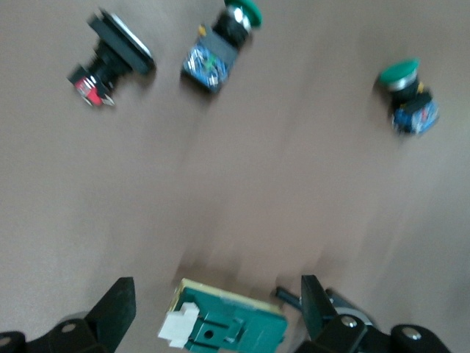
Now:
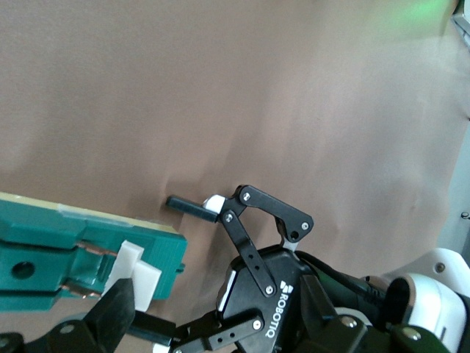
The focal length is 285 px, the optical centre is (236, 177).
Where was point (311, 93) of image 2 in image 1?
[391, 212]
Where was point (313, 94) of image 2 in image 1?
[393, 213]
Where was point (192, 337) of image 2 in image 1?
out of view
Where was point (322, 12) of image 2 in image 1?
[404, 153]
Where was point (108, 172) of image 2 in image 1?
[244, 271]
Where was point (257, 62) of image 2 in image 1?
[347, 196]
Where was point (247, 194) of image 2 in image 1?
[331, 299]
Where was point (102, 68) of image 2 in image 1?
[249, 214]
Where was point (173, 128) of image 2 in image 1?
[285, 244]
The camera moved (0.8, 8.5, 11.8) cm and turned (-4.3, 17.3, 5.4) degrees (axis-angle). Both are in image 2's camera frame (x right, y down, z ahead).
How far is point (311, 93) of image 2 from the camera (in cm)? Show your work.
Same point in image 1: (391, 212)
Lens distortion: small
Without the rotation = (391, 212) rotated by (4.3, -17.3, -5.4) degrees = (294, 178)
Shift in y = 178 - 93 = 85 px
Pixels from centre = 178 - 177 = 1 px
Depth = (focal length × move down - pixels from centre × move ahead) / shift = (285 × 8.5 - 1 × 11.8) / 85 = (2422.5 - 11.8) / 85 = 2410.7 / 85 = 28.4 cm
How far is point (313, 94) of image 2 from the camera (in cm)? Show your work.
Same point in image 1: (393, 213)
Lens distortion: small
Without the rotation = (393, 213) rotated by (4.3, -17.3, -5.4) degrees = (295, 179)
Shift in y = 179 - 94 = 85 px
Pixels from centre = 179 - 177 = 2 px
Depth = (focal length × move down - pixels from centre × move ahead) / shift = (285 × 8.5 - 2 × 11.8) / 85 = (2422.5 - 23.6) / 85 = 2398.9 / 85 = 28.2 cm
